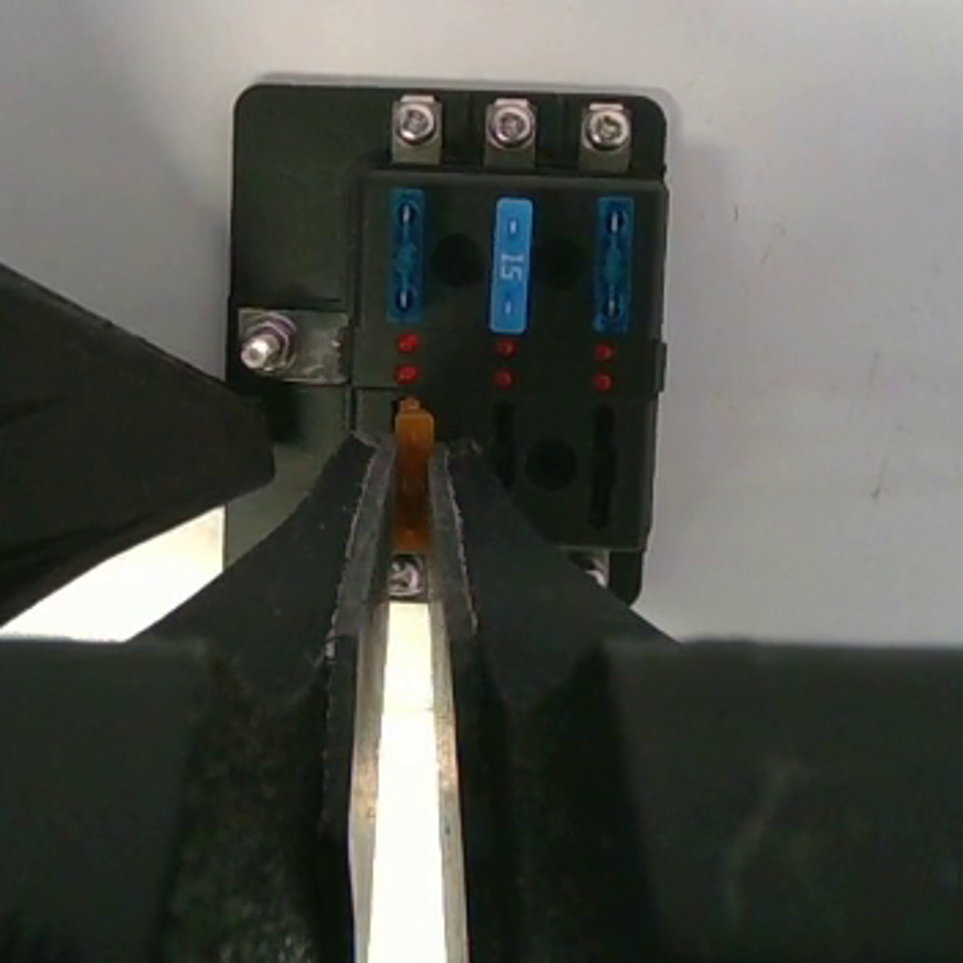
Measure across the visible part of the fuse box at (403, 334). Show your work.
Physical size ≈ 7.0 cm
Edges: (230, 327), (665, 347)
Apparent size = √((665 − 230)² + (347 − 327)²) = 435 px
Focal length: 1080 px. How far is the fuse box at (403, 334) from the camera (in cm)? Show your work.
Distance from the camera = focal length × physical size / apparent size = 1080 × 7.0 / 435 = 17.4 cm
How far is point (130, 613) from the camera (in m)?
0.19
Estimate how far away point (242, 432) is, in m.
0.16
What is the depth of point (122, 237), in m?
0.19
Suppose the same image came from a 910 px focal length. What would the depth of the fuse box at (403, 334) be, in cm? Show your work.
Distance from the camera = focal length × physical size / apparent size = 910 × 7.0 / 435 = 14.6 cm
